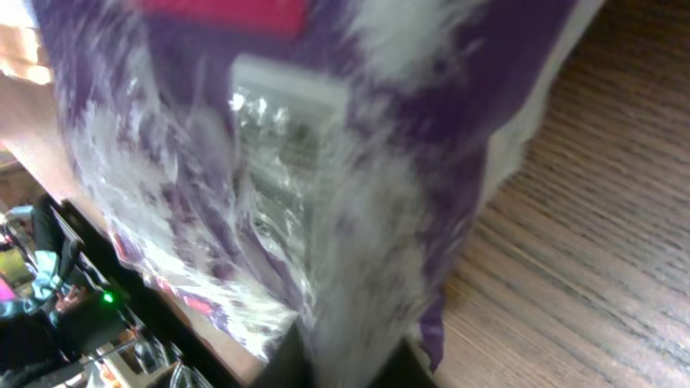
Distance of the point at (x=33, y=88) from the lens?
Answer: 35.8 centimetres from the camera.
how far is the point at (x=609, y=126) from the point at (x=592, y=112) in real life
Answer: Best guess: 0.4 centimetres.
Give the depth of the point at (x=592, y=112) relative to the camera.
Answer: The camera is 7.3 centimetres from the point at (x=592, y=112).
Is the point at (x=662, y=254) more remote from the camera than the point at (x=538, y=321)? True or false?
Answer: False.
